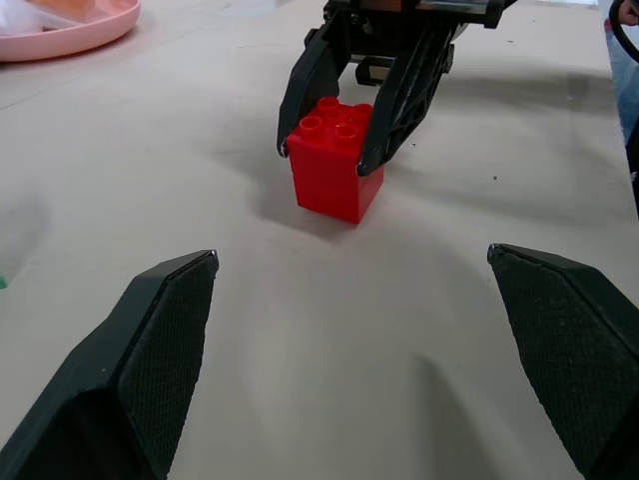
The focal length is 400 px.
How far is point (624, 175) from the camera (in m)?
0.20
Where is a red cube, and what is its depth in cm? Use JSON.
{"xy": [324, 144], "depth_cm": 15.0}
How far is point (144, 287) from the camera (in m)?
0.07
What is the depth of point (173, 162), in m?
0.22
